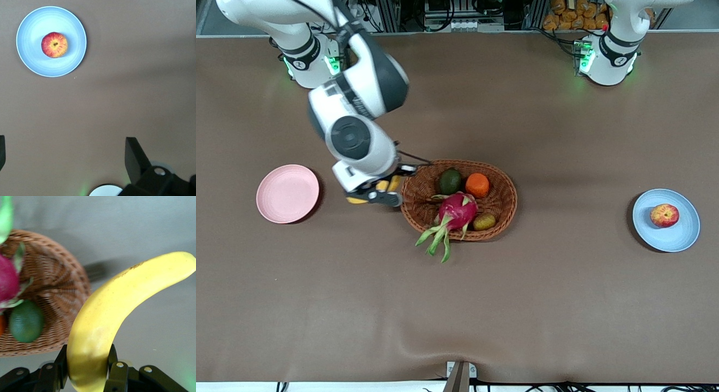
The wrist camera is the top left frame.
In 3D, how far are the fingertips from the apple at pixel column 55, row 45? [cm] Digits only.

39.7

